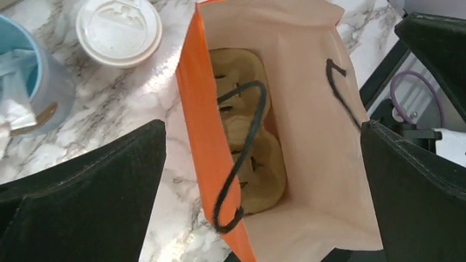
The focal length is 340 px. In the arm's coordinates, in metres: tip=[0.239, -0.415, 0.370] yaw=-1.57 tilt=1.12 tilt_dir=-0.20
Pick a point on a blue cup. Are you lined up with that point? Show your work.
Blue cup: pixel (50, 84)
Going straight down, the gripper lands at: (179, 147)
Offset right in the picture ~ -0.134 m
Offset up in the picture ~ 0.054 m
Picture right, in the arm's axes = (cos(yaw), sin(yaw)) = (cos(-1.57), sin(-1.57)) = (0.001, -1.000)
Picture up, in the arm's axes = (-sin(yaw), cos(yaw)) = (1.000, 0.001)
Move = offset right * picture right + offset up * picture up = -0.134 * (0.001, -1.000) + 0.054 * (1.000, 0.001) = (0.054, 0.134) m
Goal = tip + move = (0.239, -0.415) + (0.054, 0.134) = (0.293, -0.281) m
Length of the move = sqrt(0.054**2 + 0.134**2) = 0.144 m
Lined up (within 0.02 m)? 0.144 >= 0.02, so no
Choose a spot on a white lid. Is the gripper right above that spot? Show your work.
White lid: pixel (117, 23)
Going straight down, the gripper lands at: (179, 147)
Offset right in the picture ~ -0.083 m
Offset up in the picture ~ 0.131 m
Picture right, in the arm's axes = (cos(yaw), sin(yaw)) = (cos(-1.57), sin(-1.57)) = (0.001, -1.000)
Picture up, in the arm's axes = (-sin(yaw), cos(yaw)) = (1.000, 0.001)
Move = offset right * picture right + offset up * picture up = -0.083 * (0.001, -1.000) + 0.131 * (1.000, 0.001) = (0.131, 0.083) m
Goal = tip + move = (0.239, -0.415) + (0.131, 0.083) = (0.370, -0.332) m
Length of the move = sqrt(0.131**2 + 0.083**2) = 0.155 m
Lined up (within 0.02 m)? 0.155 >= 0.02, so no
